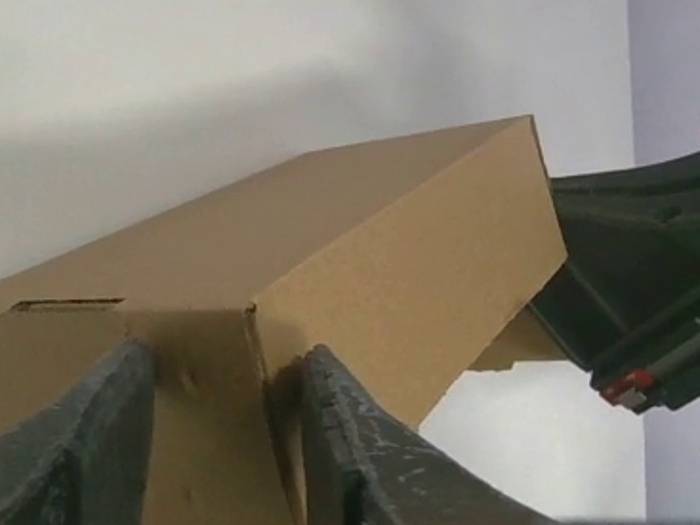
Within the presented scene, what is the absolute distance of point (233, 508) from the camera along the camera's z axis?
15.2 cm

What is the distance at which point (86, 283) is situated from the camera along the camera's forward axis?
0.577ft

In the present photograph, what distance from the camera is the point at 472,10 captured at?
1.578ft

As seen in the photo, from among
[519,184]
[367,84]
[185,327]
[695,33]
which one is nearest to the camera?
[185,327]

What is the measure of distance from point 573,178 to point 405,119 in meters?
0.116

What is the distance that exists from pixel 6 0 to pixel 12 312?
0.091m

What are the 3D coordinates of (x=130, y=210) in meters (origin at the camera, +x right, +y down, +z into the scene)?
(-0.066, -0.016, 0.242)

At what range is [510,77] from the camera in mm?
530

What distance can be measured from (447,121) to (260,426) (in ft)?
1.062

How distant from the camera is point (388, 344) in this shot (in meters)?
0.180

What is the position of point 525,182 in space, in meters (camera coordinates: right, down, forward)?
(0.052, -0.024, 0.257)

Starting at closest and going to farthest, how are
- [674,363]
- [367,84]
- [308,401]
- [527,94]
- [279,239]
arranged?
[308,401] < [279,239] < [674,363] < [367,84] < [527,94]

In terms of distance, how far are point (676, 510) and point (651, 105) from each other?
1.298ft

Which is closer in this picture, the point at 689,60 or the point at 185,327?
the point at 185,327

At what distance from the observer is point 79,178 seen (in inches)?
8.84

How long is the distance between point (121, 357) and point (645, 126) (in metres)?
0.821

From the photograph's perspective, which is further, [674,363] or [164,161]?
[674,363]

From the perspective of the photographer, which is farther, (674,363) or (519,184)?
(674,363)

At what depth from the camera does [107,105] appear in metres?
0.235

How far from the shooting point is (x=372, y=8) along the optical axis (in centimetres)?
37.8

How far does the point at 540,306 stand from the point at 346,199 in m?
0.134

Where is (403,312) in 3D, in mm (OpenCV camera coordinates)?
(11, 11, 186)

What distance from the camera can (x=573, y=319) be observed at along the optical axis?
0.310 meters
